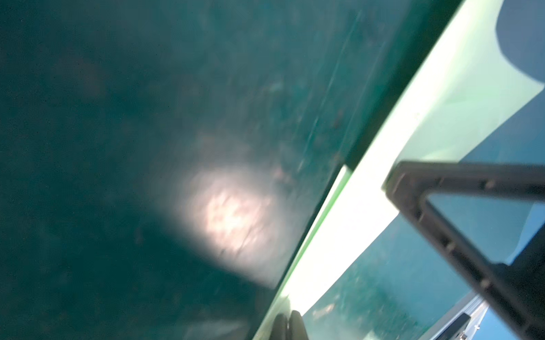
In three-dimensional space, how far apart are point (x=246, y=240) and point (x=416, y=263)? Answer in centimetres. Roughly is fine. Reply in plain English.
Looks like 14 cm.
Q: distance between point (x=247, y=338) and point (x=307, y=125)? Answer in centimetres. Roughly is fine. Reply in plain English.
roughly 8 cm
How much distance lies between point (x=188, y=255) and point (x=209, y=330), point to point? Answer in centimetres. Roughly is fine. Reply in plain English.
roughly 3 cm
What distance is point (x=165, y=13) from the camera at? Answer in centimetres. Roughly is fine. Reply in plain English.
About 5 cm from the camera.
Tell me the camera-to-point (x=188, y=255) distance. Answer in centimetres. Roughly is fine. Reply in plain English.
6 cm.
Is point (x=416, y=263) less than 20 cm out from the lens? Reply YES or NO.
YES.
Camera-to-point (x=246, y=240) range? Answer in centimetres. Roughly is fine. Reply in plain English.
Its depth is about 7 cm.
